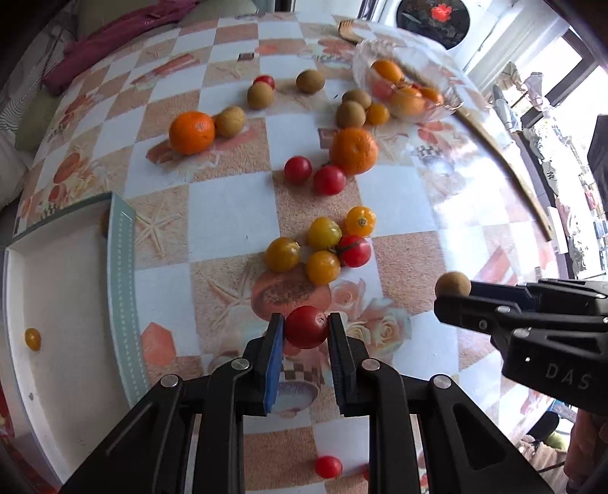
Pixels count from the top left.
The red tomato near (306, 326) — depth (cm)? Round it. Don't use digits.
Eleven centimetres
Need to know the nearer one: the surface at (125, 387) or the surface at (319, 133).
The surface at (125, 387)
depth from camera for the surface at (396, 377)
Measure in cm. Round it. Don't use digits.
Seven centimetres
